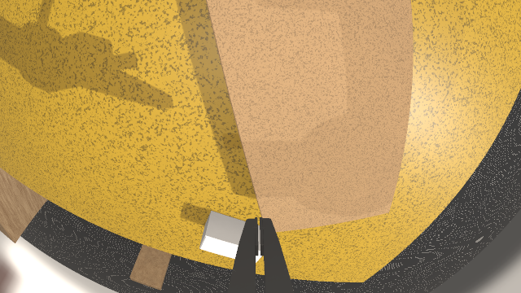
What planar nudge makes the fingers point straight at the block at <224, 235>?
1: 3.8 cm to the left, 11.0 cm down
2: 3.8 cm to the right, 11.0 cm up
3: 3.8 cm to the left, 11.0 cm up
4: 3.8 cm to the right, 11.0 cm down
1
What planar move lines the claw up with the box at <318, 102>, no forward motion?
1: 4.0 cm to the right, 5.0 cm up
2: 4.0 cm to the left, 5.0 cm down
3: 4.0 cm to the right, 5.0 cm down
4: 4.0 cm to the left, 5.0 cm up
1
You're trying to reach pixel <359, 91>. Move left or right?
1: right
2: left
1
